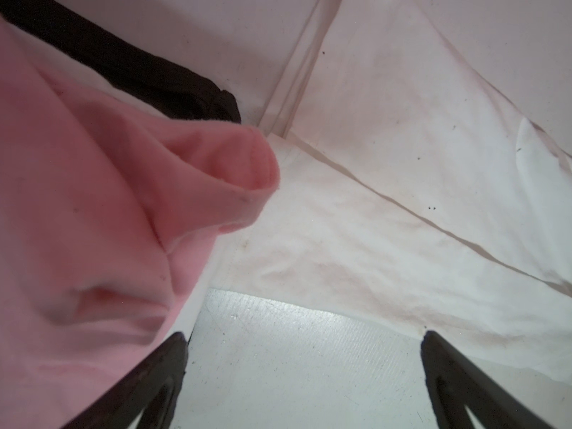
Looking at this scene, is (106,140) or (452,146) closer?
(106,140)

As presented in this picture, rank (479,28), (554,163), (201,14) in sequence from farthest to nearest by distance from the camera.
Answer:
(554,163)
(479,28)
(201,14)

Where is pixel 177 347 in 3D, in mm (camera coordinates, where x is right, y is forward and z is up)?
(-40, 93, -46)

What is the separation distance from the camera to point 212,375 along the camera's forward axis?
206 millimetres

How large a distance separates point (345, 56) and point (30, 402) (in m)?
0.237

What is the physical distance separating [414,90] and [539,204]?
7.27 inches

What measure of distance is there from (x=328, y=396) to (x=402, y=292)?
0.120 metres

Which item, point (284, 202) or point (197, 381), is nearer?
point (284, 202)

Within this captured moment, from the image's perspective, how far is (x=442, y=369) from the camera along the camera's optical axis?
0.078 metres

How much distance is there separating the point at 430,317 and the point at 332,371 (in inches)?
4.37

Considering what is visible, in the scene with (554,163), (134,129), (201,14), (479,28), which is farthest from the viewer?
(554,163)

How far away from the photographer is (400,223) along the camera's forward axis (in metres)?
0.202

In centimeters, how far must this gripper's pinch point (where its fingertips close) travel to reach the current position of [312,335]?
13.1

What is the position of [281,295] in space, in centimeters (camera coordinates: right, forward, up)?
(-0.2, 19.5, -6.1)

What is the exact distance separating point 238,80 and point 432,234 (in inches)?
7.81

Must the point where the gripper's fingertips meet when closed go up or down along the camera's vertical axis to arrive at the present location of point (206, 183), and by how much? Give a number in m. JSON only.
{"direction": "up", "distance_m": 0.059}

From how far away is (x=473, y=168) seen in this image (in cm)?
20.2

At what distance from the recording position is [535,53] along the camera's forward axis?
188mm

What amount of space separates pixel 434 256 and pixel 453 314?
74 millimetres

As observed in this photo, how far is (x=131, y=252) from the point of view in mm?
74

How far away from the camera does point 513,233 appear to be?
22.8cm

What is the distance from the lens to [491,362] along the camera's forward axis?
0.271 metres

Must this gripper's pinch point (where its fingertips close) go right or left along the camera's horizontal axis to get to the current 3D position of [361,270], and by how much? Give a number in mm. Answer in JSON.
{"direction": "right", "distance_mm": 61}

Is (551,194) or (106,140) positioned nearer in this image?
(106,140)

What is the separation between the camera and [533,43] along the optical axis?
18.6 cm

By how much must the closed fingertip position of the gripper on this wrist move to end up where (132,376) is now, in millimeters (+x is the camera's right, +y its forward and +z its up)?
(-51, -20, 5)

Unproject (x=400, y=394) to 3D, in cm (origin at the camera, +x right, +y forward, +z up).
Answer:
(12.5, 25.4, -18.2)
